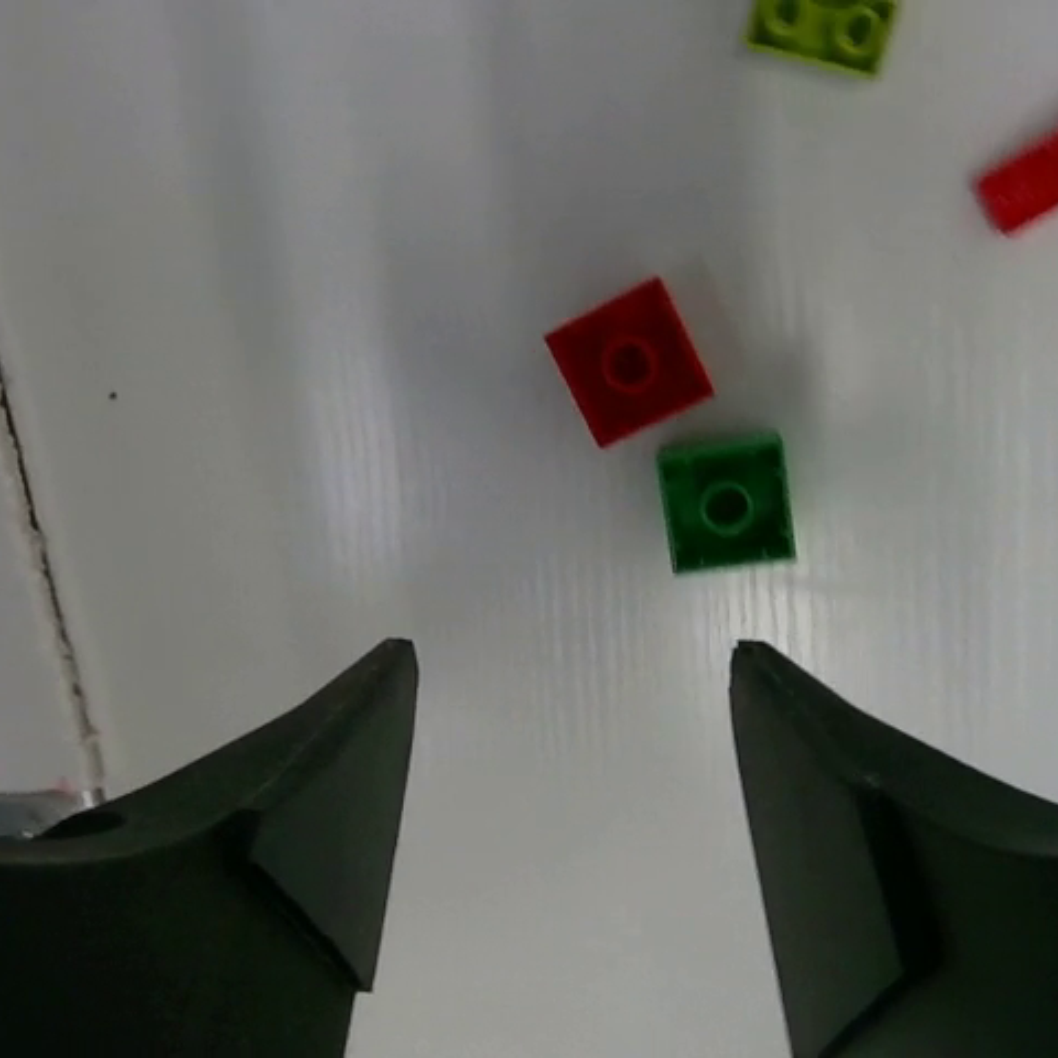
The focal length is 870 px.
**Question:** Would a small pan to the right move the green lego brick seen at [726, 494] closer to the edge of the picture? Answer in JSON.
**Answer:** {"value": "no"}

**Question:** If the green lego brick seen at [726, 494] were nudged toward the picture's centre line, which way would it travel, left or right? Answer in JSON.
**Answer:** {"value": "left"}

